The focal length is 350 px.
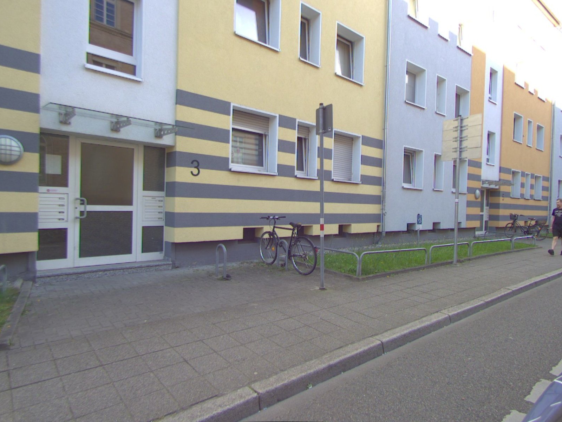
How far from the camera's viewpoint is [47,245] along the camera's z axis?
5635mm

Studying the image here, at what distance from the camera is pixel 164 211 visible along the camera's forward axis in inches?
270

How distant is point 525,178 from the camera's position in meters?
18.1

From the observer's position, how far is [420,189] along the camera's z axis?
1220 centimetres

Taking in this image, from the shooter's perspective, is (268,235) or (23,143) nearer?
(23,143)

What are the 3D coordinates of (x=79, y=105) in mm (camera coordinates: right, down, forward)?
(-3178, -1599, 5519)

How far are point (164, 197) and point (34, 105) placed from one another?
251 cm

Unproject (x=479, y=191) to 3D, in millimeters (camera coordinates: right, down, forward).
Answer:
(8495, -786, 14808)

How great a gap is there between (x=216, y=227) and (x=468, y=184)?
11694 millimetres

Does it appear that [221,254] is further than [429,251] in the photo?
No

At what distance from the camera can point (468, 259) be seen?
29.6ft

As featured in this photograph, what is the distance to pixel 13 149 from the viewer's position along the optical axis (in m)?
4.88

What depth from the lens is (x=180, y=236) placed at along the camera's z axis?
6.61 m

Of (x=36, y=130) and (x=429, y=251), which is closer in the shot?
(x=36, y=130)

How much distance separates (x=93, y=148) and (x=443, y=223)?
11.8m

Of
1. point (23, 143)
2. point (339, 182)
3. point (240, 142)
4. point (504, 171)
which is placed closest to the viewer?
point (23, 143)

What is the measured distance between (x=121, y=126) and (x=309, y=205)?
4.71 m

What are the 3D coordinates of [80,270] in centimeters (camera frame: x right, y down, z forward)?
(-321, 92, 563)

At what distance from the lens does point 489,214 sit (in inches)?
655

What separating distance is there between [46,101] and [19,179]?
3.88 ft

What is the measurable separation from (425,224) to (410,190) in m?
1.52

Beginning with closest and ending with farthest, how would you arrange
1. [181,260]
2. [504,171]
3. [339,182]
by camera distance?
[181,260], [339,182], [504,171]

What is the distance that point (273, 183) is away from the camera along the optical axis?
8092 mm
